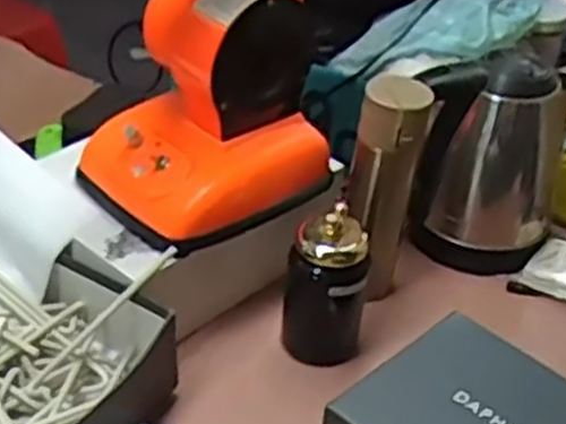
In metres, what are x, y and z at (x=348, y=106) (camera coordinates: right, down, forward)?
(0.077, -0.125, 1.098)

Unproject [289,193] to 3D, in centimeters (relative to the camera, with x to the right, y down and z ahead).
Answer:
(0.6, -1.8, 92.4)

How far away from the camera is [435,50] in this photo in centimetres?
106.6

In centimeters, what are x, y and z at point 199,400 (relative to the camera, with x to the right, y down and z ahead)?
(-7.7, 17.5, 81.6)

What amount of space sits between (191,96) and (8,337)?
0.906 feet

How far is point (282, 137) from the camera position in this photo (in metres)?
0.879

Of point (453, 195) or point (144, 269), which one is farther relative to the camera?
point (453, 195)

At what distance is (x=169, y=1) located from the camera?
0.849 m

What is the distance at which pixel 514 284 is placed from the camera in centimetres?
99.7

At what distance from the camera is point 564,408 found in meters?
0.715

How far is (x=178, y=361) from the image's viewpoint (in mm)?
827

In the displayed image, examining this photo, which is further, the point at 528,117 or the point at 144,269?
the point at 528,117

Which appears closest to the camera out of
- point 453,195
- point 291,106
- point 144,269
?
point 144,269

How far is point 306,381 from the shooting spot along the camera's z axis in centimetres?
86.6

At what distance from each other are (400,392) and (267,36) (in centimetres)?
33.6

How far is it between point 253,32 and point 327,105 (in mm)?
316

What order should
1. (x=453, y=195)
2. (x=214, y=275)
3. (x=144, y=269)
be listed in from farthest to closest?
(x=453, y=195) > (x=214, y=275) > (x=144, y=269)

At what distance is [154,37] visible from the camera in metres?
0.859

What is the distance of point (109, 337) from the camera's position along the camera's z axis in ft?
2.768

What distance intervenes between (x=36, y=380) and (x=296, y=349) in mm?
264

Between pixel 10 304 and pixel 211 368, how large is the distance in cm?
19.9

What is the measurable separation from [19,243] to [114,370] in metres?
0.168
